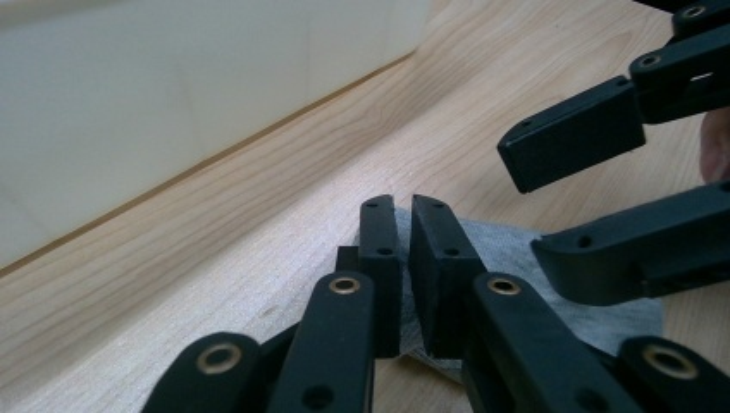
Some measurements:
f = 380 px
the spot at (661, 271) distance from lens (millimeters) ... 81
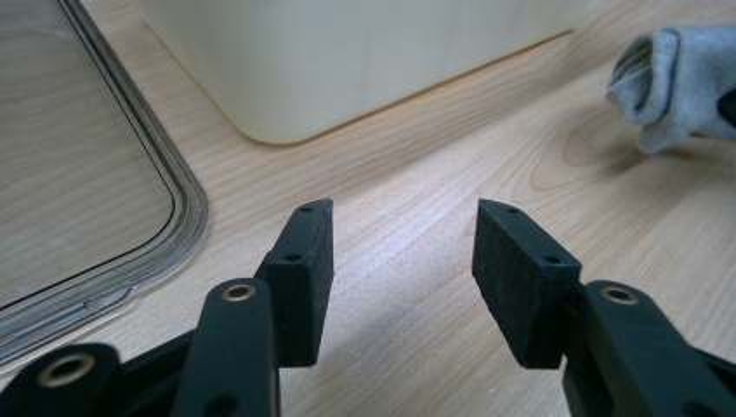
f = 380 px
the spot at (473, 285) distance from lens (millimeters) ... 139
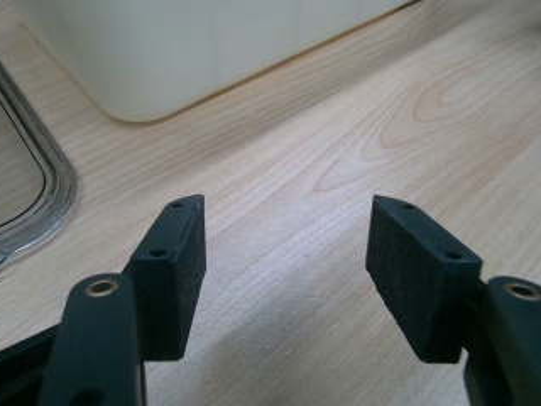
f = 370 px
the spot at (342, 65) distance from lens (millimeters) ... 228
